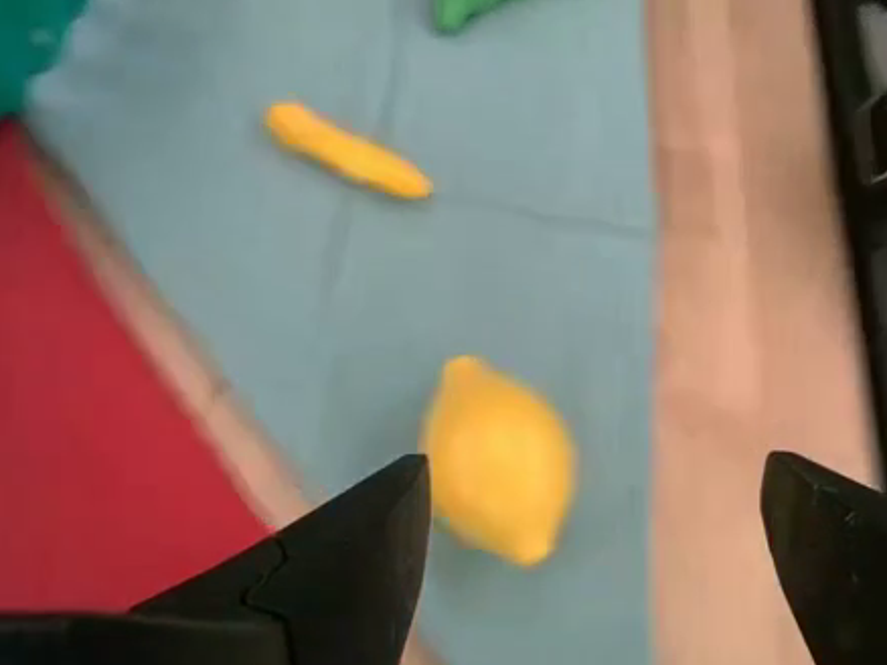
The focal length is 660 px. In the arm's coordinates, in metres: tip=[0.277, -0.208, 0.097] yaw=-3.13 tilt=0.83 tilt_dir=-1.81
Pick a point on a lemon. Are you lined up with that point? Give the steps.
Lemon: at (499, 459)
Where the gripper would land if it went straight down: (486, 561)
Offset right in the image ≈ 0.000 m
Offset up in the image ≈ 0.024 m
Image right, in the arm's axes = (cos(yaw), sin(yaw)) = (cos(-3.13), sin(-3.13)) = (-1.000, -0.012)
Image up, in the arm's axes = (-sin(yaw), cos(yaw)) = (0.012, -1.000)
Move = offset right × image right + offset up × image up = 0.000 × (-1.000, -0.012) + 0.024 × (0.012, -1.000) = (0.000, -0.024) m
Target = tip + move = (0.277, -0.208) + (0.000, -0.024) = (0.277, -0.232) m
Distance to move = √(0.000² + (-0.024)²) = 0.024 m
Lined up (within 0.02 m)? 0.024 ≥ 0.02, so no
